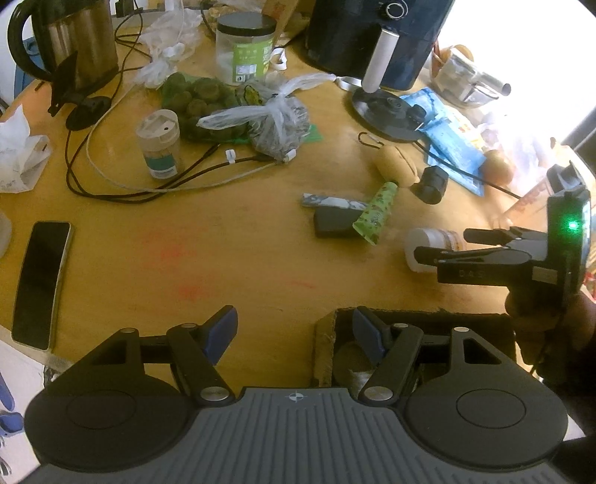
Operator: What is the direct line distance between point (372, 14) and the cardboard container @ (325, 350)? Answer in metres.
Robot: 0.482
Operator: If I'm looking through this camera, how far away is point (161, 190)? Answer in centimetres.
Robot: 27.6
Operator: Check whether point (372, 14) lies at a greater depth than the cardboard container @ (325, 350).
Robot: Yes
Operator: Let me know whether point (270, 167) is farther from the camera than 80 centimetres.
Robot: No
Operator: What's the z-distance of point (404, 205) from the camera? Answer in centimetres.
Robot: 34.3
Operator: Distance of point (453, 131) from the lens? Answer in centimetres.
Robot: 38.4
